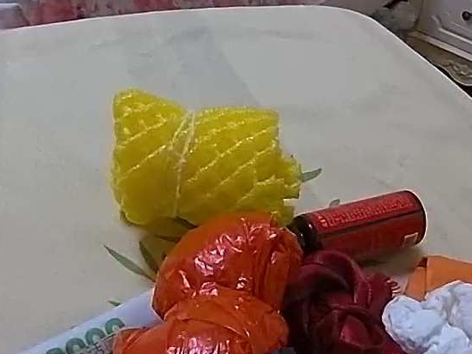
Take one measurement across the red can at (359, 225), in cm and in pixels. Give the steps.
Actual span ≈ 2.2 cm
Edges: (354, 202), (367, 260)
Span in the image = sqrt((367 - 354)^2 + (260 - 202)^2) = 59 px
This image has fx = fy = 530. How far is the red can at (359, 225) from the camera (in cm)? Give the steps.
Distance from the camera = focal length * actual span / span in the image = 530 * 2.2 / 59 = 19.8 cm
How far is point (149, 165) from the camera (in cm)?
17.8
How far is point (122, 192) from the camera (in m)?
0.185
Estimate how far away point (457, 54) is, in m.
1.492
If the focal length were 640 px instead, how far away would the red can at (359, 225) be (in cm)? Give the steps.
Distance from the camera = focal length * actual span / span in the image = 640 * 2.2 / 59 = 23.9 cm
